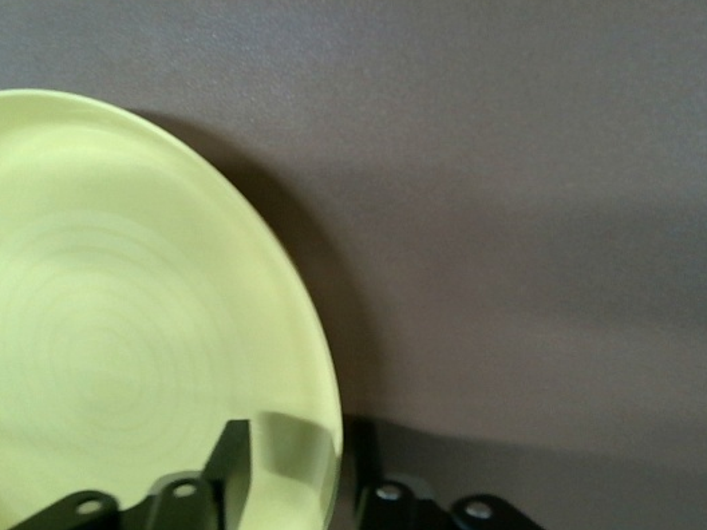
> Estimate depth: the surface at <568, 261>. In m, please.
0.132 m
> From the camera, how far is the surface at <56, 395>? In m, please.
0.178 m
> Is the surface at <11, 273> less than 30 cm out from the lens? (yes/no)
yes
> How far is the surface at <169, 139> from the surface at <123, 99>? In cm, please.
3.9 cm
